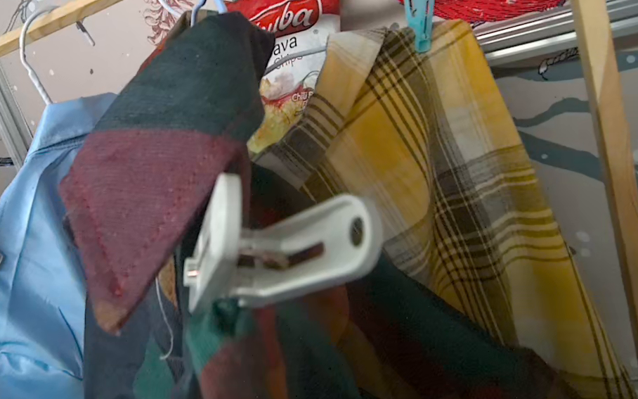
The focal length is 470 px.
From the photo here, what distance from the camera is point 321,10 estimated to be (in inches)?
21.71

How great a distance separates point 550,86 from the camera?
23.62 inches

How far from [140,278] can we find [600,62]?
24.9 centimetres

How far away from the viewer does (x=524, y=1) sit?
558 millimetres

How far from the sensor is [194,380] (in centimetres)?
8.8

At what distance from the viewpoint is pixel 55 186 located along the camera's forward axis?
1.251 feet

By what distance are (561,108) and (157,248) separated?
2.016 feet

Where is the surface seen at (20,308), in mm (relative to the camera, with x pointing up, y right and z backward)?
(-83, -241, -362)

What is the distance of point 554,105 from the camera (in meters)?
0.610

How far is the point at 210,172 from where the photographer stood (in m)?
0.091

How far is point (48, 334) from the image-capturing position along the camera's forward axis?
14.59 inches

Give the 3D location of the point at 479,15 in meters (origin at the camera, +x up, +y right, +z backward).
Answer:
(0.204, 0.182, -0.576)

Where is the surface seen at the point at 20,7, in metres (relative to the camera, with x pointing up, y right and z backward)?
(0.318, -0.539, -0.731)

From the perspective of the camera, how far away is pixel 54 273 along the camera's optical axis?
0.371 meters
